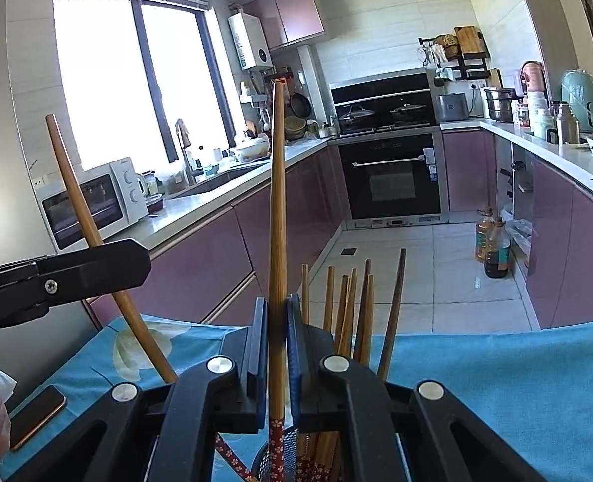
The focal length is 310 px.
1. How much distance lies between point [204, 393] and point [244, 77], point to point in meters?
2.63
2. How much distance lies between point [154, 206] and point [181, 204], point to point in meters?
0.11
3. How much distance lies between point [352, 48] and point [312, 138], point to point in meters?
0.96
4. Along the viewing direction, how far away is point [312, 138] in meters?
2.59
